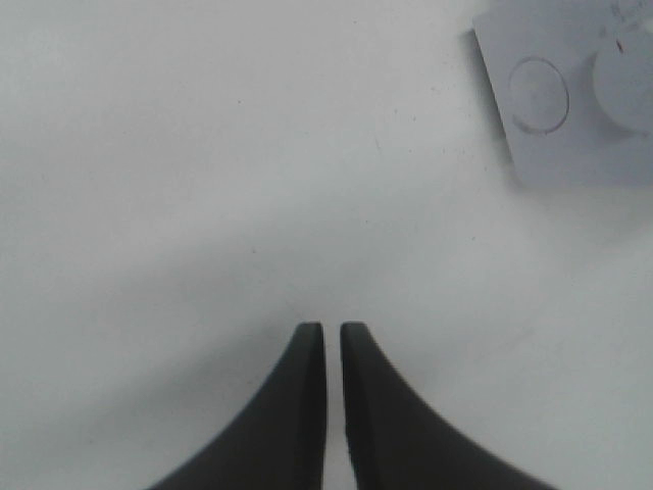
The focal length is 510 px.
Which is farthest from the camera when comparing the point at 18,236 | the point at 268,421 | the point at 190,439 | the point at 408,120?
the point at 408,120

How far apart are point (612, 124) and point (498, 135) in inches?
3.29

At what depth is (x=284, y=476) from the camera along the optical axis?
62mm

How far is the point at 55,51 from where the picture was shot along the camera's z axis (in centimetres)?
20.0

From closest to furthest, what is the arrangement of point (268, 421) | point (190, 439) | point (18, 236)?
point (268, 421) < point (18, 236) < point (190, 439)

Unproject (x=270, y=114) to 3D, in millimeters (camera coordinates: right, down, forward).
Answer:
(-26, -52, 238)

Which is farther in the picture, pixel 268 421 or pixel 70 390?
pixel 70 390

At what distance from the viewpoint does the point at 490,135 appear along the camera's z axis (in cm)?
29.5

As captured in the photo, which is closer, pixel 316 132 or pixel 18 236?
pixel 18 236

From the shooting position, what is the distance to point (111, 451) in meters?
0.227

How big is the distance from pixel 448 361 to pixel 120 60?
235 mm

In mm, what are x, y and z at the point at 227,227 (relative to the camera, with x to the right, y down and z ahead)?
(-46, 0, 236)

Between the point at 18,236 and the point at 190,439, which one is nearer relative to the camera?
the point at 18,236

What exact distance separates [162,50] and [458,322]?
21.5 centimetres

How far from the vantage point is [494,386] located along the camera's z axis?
322mm

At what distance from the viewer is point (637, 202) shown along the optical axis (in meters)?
0.354

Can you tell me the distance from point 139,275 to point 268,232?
0.200 ft

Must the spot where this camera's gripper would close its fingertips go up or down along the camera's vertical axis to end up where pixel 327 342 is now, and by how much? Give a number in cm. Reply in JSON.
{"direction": "down", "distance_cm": 2.9}

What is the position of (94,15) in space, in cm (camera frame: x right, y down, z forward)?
(-9.2, -8.4, 20.4)

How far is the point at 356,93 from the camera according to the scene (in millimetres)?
255

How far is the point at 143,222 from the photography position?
220mm

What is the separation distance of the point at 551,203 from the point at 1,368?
30.2cm

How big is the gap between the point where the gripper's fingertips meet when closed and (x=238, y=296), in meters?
0.129

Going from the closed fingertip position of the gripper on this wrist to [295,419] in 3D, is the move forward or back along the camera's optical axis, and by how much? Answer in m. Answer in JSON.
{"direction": "back", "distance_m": 0.043}

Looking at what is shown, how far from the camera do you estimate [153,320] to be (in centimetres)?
22.7

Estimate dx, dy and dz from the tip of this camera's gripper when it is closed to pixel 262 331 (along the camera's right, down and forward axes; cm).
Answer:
(-3.2, 2.0, 13.0)

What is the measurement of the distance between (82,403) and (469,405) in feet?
0.714
